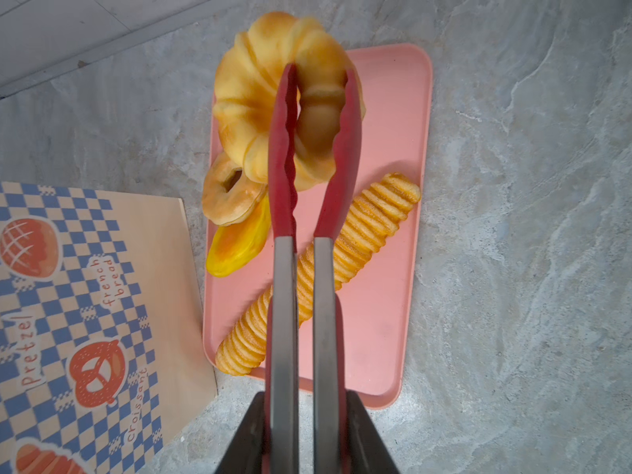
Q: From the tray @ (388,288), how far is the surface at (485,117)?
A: 0.194 m
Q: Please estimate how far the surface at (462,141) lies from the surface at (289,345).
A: 0.289 m
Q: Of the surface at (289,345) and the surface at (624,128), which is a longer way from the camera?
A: the surface at (624,128)
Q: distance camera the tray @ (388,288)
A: 0.310 m
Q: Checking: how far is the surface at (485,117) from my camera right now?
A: 0.287 m
